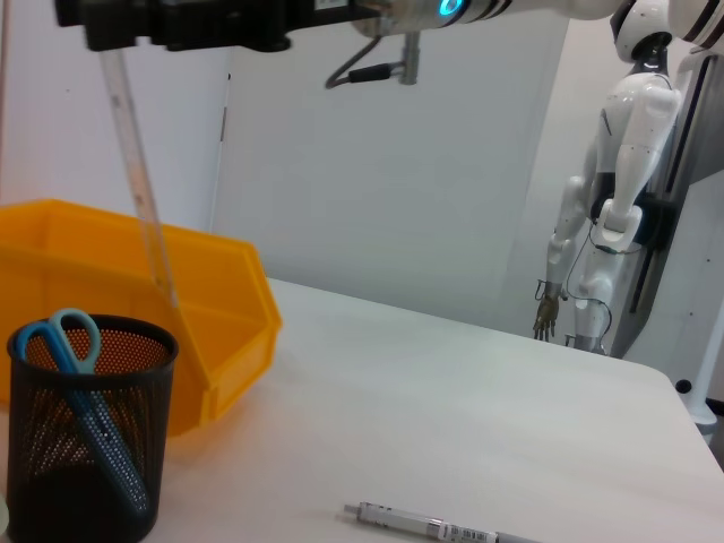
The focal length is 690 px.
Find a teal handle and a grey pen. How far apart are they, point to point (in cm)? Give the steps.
Teal handle: pixel (84, 319), depth ≈ 38.7 cm
Grey pen: pixel (386, 517), depth ≈ 42.1 cm
Gap in the image plane ≈ 21.0 cm
Depth gap = 42.1 − 38.7 = 3.4 cm
Total distance = √(gap in the image plane² + depth gap²) = √(21.0² + 3.4²) = 21.3 cm
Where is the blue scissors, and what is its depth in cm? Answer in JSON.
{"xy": [106, 444], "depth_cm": 34.2}
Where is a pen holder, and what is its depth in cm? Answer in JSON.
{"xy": [66, 472], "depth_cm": 34.1}
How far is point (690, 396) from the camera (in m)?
2.106
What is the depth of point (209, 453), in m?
0.472
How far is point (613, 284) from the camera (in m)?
1.923
